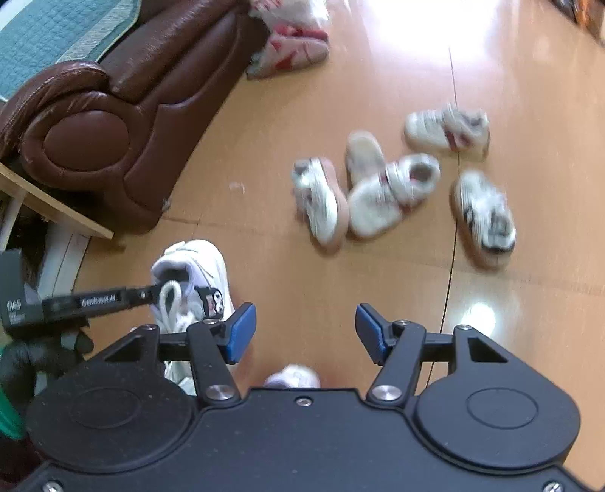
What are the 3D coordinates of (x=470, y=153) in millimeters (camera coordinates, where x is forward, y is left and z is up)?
(408, -289, 163)

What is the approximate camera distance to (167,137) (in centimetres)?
58.6

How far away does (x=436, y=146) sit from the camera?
423 millimetres

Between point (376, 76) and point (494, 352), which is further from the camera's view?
point (376, 76)

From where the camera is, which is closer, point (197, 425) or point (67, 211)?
point (197, 425)

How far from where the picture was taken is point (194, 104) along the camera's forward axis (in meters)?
0.630

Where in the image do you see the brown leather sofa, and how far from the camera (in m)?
(114,114), 0.443 m

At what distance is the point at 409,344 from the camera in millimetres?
79

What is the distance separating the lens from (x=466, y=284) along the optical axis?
357 millimetres

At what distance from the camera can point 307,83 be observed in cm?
63.2

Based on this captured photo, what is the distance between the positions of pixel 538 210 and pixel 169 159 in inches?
30.82

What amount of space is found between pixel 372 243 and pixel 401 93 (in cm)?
36.0

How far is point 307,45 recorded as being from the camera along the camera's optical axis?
0.623 meters

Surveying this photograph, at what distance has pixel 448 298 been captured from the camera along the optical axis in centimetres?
36.0

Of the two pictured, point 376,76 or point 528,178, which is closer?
point 528,178

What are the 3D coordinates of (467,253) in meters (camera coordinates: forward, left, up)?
(0.370, -0.244, -0.011)

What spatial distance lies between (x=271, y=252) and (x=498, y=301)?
14.89 inches

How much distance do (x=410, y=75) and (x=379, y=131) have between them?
207 mm
